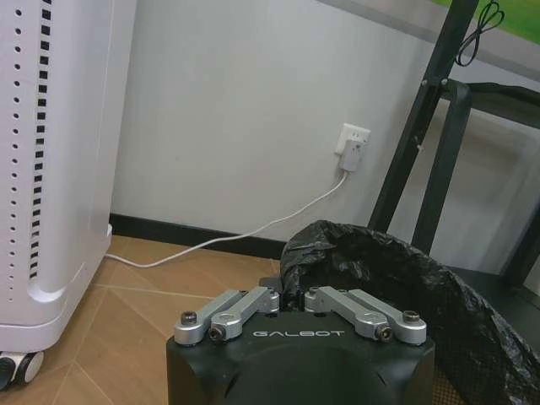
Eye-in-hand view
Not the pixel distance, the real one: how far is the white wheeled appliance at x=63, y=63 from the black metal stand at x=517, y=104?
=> 32.2 in.
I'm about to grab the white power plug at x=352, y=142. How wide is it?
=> 2.8 in.
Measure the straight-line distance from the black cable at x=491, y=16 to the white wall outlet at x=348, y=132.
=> 15.8 in.
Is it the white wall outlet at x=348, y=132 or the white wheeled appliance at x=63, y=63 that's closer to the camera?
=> The white wheeled appliance.
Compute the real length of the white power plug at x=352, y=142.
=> 4.8 in.
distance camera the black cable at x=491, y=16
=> 29.6 in.
